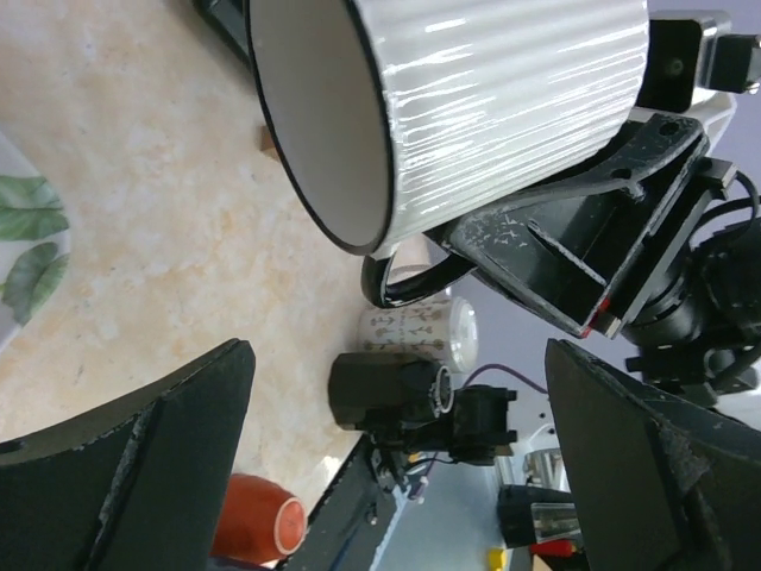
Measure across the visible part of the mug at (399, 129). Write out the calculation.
Physical span ≈ 11.4 cm
Opposite edges: (269, 129), (618, 129)
Span in pixels = 618 - 269 = 349 px
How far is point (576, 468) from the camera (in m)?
0.123
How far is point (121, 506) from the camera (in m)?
0.078
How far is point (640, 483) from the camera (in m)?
0.091
